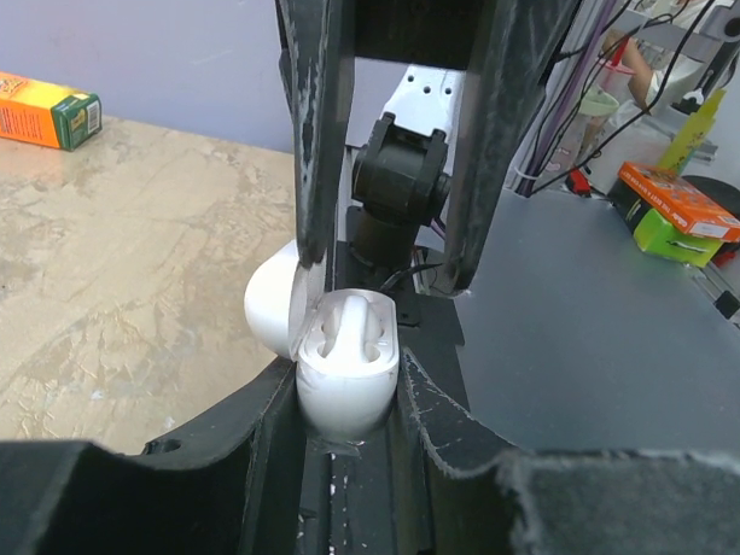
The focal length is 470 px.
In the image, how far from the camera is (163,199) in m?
0.52

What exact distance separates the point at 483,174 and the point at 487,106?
1.3 centimetres

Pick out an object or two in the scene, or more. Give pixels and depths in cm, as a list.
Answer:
- white charging case [345,379]: 10.1 cm

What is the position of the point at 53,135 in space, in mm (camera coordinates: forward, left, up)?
(533, 359, 161)

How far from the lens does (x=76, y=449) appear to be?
3.5 centimetres

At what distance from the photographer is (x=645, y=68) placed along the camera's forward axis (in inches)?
31.46

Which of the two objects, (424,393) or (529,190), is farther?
(529,190)

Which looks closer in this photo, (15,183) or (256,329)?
(256,329)

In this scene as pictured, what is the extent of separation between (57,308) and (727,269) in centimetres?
85.3

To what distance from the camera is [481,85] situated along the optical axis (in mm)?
93

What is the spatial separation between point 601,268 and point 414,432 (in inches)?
24.35

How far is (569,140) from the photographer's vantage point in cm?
73.8

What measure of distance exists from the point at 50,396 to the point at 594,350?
47.4 cm

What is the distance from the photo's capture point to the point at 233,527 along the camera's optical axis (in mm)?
61

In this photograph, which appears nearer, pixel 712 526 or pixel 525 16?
pixel 712 526

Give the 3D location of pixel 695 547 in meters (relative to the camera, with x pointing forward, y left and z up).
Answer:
(0.030, -0.021, -0.017)

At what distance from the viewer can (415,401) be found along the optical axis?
0.317 ft

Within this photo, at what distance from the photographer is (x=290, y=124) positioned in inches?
27.51
